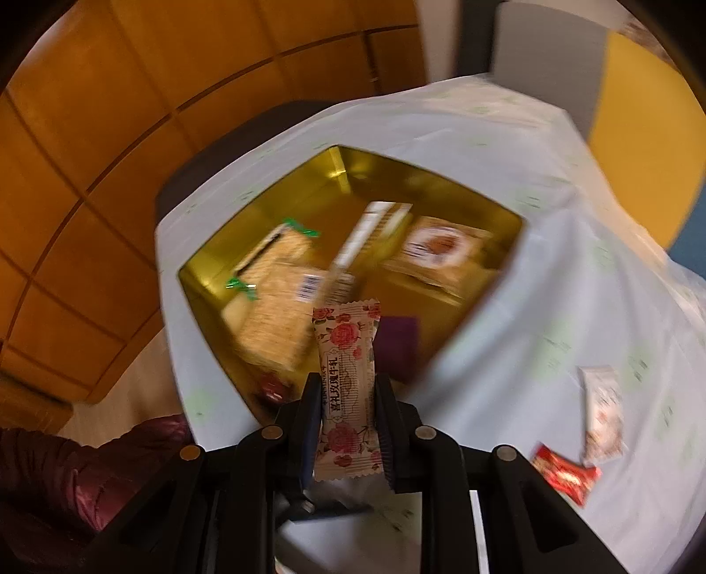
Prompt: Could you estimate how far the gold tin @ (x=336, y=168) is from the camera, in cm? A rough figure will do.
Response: 34 centimeters

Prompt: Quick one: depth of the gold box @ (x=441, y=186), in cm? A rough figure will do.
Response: 25 centimeters

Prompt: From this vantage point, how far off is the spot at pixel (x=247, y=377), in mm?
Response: 213 millimeters

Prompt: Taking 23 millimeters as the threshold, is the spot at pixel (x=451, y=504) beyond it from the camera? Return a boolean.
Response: True

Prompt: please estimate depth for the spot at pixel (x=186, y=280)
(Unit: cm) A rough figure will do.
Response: 27 centimeters

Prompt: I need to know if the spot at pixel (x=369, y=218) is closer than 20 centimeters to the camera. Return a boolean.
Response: False

